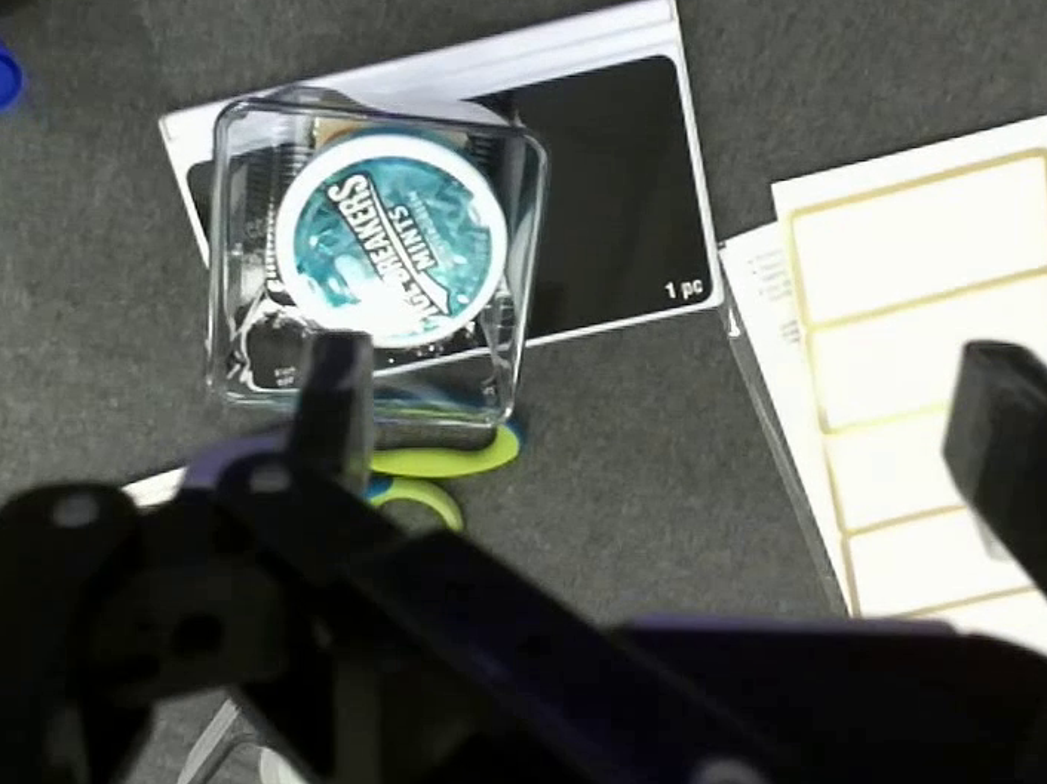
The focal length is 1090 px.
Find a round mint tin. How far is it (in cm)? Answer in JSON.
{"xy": [392, 224], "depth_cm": 35.0}
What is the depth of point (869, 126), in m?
0.423
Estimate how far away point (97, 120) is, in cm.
42.1
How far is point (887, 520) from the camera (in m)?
0.482
